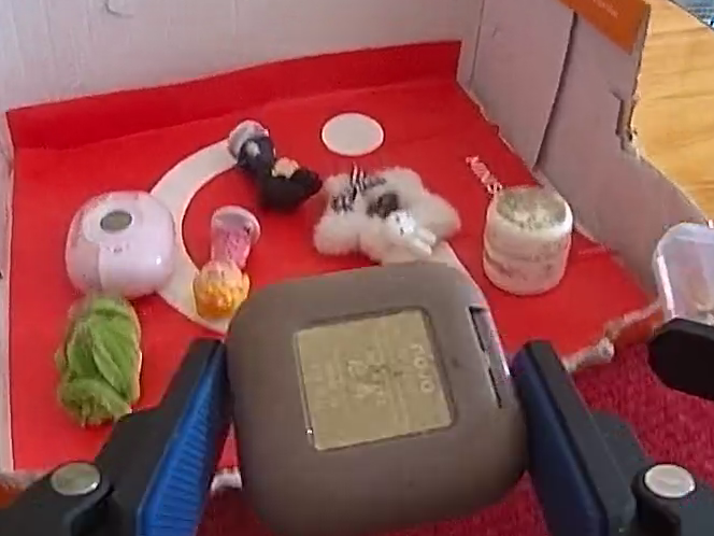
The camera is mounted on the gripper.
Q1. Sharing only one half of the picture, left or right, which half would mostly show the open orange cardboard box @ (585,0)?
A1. Right.

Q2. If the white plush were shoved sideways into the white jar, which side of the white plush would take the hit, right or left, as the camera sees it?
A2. Right.

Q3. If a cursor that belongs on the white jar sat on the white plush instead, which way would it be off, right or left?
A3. Left.

